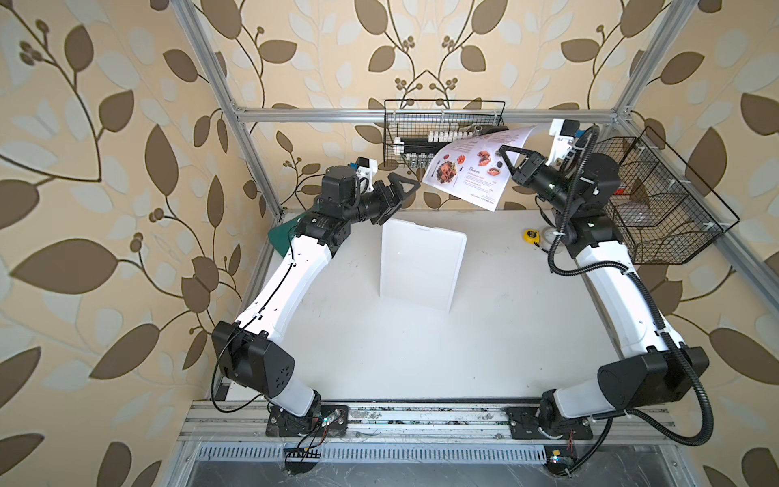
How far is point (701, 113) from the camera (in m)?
0.687
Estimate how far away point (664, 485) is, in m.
0.683
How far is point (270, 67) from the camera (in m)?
0.854
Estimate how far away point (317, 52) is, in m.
0.815
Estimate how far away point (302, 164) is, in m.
1.092
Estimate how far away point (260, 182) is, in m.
1.123
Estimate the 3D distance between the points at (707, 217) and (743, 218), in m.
0.051
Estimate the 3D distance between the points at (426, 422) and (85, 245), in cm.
80.8
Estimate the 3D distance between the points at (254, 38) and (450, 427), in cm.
113.6
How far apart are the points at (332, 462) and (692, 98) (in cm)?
121.1
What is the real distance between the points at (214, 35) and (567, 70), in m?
0.967
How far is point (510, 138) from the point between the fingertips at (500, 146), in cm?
2.7
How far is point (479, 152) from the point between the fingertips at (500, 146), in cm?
5.0
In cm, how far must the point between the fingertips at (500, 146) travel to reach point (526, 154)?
6.4
